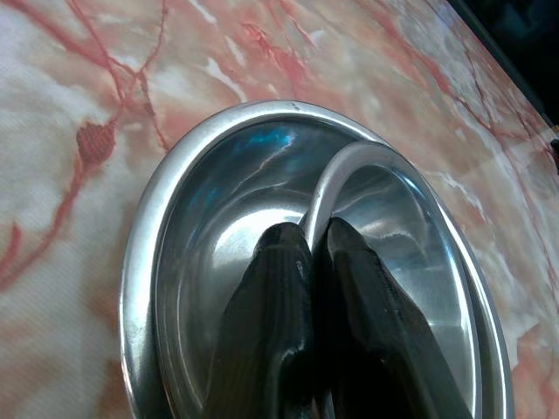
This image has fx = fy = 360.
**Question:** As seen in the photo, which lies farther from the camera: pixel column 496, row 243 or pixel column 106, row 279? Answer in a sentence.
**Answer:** It would be pixel column 496, row 243.

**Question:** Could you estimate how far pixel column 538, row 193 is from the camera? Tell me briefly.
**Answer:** 469mm from the camera.

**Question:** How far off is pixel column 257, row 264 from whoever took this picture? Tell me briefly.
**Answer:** Estimated at 72mm.

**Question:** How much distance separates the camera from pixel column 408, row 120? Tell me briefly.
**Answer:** Somewhere near 328mm.

